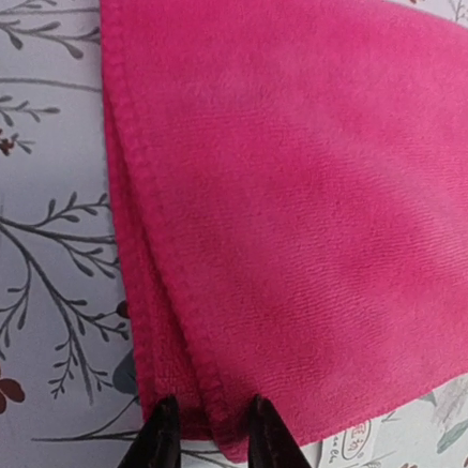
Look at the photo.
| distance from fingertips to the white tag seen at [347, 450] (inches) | 2.3 |
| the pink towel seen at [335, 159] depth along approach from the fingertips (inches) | 1.3 |
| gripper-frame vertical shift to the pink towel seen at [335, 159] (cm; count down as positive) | -6.3 |
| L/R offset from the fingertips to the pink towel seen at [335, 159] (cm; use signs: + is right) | 3.3 |
